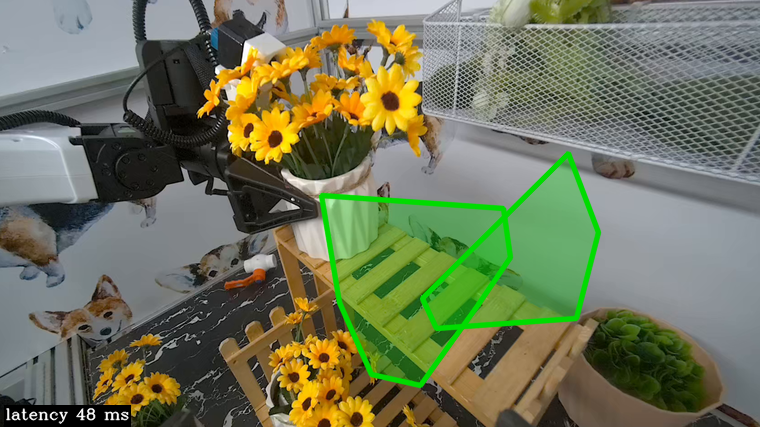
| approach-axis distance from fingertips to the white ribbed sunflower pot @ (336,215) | 194 mm |
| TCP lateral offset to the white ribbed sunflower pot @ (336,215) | Left 10 mm |
